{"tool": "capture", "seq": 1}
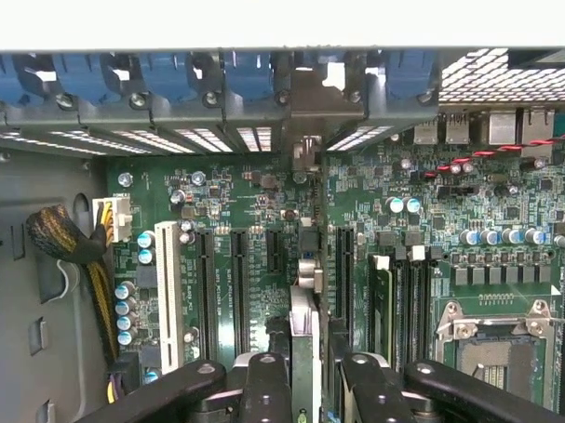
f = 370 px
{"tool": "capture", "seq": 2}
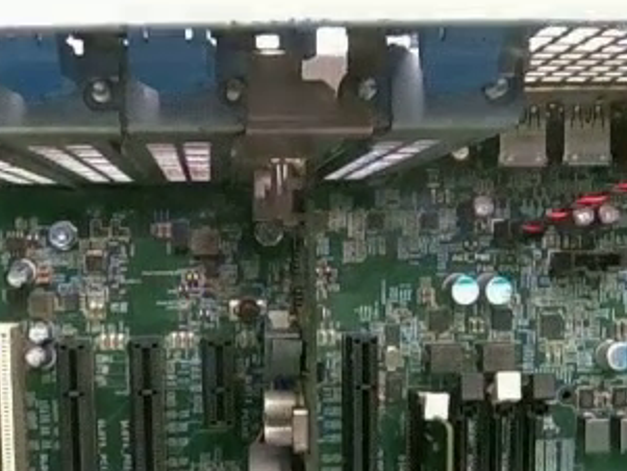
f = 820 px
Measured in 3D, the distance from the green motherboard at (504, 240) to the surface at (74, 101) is 150 millimeters.
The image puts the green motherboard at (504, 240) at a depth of 240 millimeters.
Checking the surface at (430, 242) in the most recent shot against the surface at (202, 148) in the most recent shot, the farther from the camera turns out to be the surface at (430, 242) in the most recent shot.
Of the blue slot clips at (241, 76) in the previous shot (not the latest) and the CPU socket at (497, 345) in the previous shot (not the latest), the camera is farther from the CPU socket.
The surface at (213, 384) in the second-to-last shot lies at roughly 93 millimeters from the camera.
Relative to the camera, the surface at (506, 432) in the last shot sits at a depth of 235 millimeters.
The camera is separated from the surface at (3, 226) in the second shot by 223 millimeters.
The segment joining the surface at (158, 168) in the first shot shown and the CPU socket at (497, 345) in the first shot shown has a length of 227 millimeters.
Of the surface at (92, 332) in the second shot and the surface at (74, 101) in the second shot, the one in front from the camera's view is the surface at (74, 101) in the second shot.
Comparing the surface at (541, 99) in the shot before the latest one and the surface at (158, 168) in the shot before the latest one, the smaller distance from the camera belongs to the surface at (541, 99) in the shot before the latest one.
